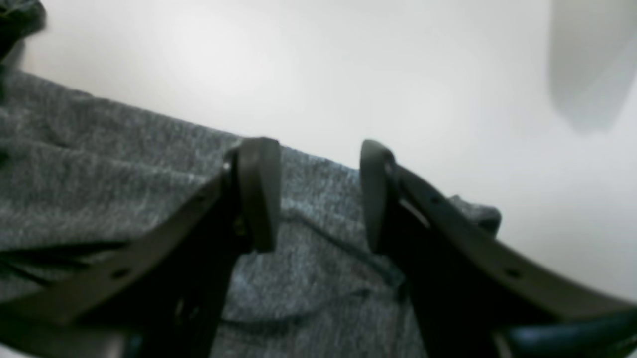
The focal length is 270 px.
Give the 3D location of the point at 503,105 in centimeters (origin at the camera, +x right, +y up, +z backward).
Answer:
(13.4, 5.4, -19.8)

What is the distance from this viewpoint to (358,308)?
16.4 centimetres

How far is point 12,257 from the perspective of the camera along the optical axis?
0.456 ft

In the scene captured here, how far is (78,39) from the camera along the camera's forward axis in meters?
0.179

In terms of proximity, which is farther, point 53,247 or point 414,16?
point 414,16

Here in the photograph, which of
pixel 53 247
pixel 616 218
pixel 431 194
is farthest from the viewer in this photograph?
pixel 616 218

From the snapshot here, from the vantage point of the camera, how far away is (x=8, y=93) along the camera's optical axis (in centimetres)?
16.7

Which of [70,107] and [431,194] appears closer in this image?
[431,194]

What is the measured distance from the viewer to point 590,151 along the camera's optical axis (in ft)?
0.648

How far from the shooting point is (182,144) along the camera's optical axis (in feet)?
0.560

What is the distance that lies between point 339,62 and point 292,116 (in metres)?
0.053

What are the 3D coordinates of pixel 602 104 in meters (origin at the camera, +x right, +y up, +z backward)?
(0.216, 0.057, -0.205)

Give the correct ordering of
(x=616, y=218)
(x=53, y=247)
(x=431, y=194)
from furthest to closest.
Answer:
1. (x=616, y=218)
2. (x=53, y=247)
3. (x=431, y=194)

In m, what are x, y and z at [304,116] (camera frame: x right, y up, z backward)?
(-0.010, 0.043, -0.183)

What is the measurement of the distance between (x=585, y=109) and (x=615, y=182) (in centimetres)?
5.8

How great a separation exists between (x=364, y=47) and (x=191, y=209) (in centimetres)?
17.3

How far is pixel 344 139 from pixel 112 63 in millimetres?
161

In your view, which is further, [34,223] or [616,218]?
[616,218]

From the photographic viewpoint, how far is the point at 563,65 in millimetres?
208

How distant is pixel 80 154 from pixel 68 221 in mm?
37

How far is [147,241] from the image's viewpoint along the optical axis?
6.4 centimetres

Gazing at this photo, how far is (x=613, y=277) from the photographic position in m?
0.183

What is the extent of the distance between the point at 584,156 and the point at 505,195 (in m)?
0.073
